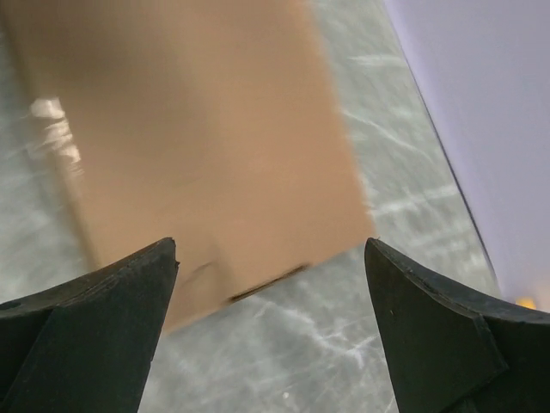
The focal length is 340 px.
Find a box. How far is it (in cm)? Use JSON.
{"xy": [123, 77], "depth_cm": 24.4}
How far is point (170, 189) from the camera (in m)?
0.255
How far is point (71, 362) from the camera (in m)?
0.076
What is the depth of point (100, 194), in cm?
23.7
